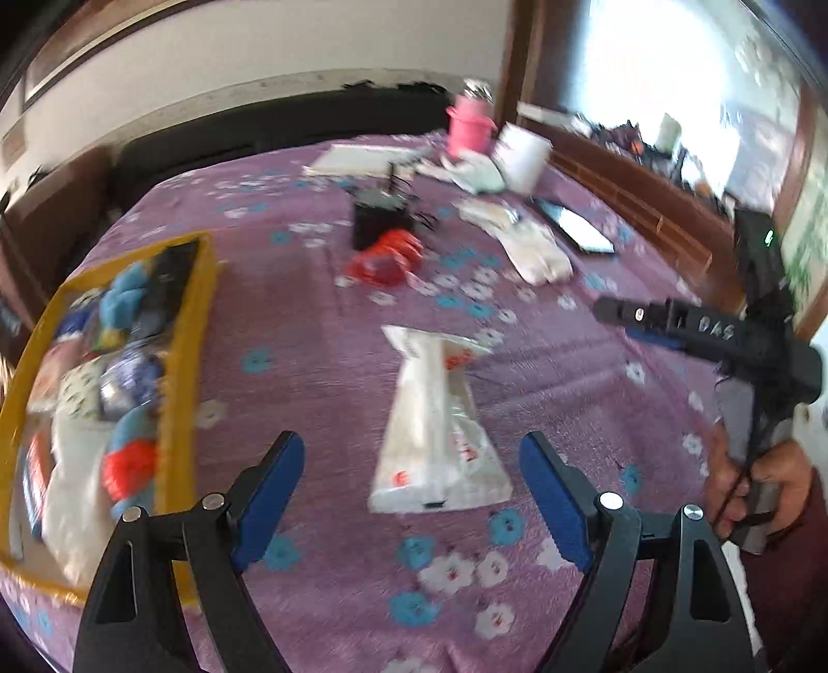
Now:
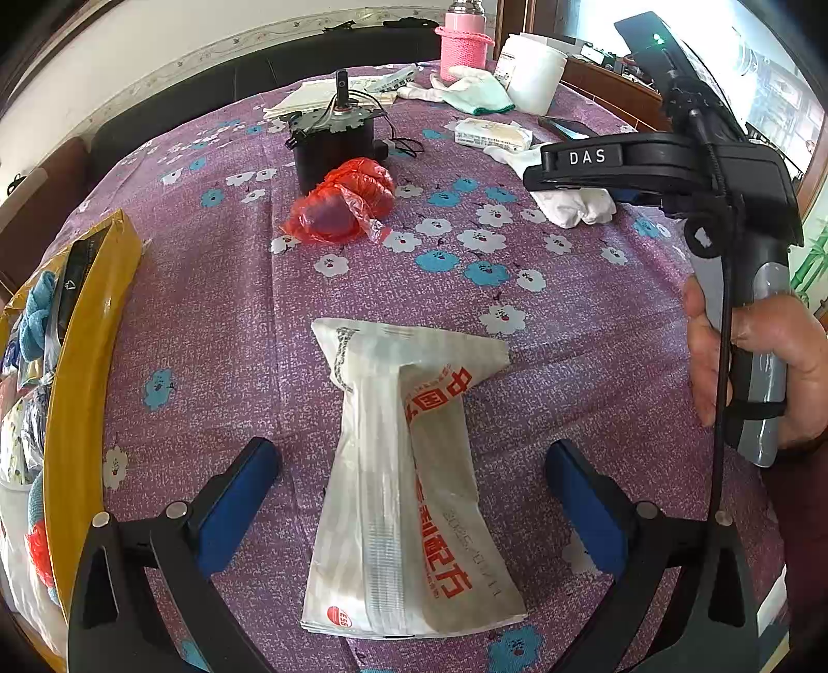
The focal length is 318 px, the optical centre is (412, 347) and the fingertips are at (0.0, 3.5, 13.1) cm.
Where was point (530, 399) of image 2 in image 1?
[504, 379]
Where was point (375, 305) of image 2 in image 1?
[412, 324]
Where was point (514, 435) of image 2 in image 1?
[495, 396]
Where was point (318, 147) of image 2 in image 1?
[374, 218]
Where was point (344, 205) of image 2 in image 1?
[395, 262]
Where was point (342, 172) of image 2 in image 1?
[390, 238]
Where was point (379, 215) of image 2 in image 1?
[413, 270]
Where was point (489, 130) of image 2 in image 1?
[486, 210]
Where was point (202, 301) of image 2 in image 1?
[287, 309]
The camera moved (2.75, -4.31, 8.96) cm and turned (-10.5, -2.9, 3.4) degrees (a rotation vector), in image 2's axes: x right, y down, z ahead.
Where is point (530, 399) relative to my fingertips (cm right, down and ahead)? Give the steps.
In image 1: (504, 379)
Lens distortion: small
With the camera's turn undone = (504, 379) rotated by (10.5, 2.9, -3.4) degrees = (522, 315)
Shift in y = 315 - 399 = -84 px
Pixels from centre = 315 - 347 = -32 px
Depth = (focal length · move down - pixels from centre · move ahead) / shift = (318 · (-4.31) - (-32) · 8.96) / (-84) = (-1370.58 - (-286.72)) / (-84) = -1083.86 / (-84) = 12.9 cm
Right of the camera ≈ 5.1 cm
Down from the camera ≈ 2.2 cm
From the fingertips = (right, down, depth) - fingertips = (5.1, 2.2, 12.9) - (0.0, 3.5, 13.1) = (5.1, -1.3, -0.2) cm
Between the fingers? no
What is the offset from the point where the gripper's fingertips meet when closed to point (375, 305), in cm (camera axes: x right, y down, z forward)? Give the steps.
In image 1: (412, 324)
Lens distortion: small
With the camera's turn undone = (412, 324) rotated by (10.5, 2.9, -3.4) degrees = (425, 263)
Shift in x = 425 - 375 = 50 px
Pixels from centre = 425 - 412 = 13 px
Depth = (focal length · move right - pixels from centre · move ahead) / shift = (318 · 2.75 - 13 · 8.96) / 50 = (874.5 - 116.48) / 50 = 758.02 / 50 = 15.2 cm
Right of the camera = (x - centre x) · depth / focal length = (375 - 412) · 15.2 / 318 = -1.8 cm
Down from the camera = (y - centre y) · depth / focal length = (305 - 347) · 15.2 / 318 = -2.0 cm
From the fingertips = (right, down, depth) - fingertips = (-1.8, -2.0, 15.2) - (0.0, 3.5, 13.1) = (-1.8, -5.5, 2.1) cm
Between the fingers? no
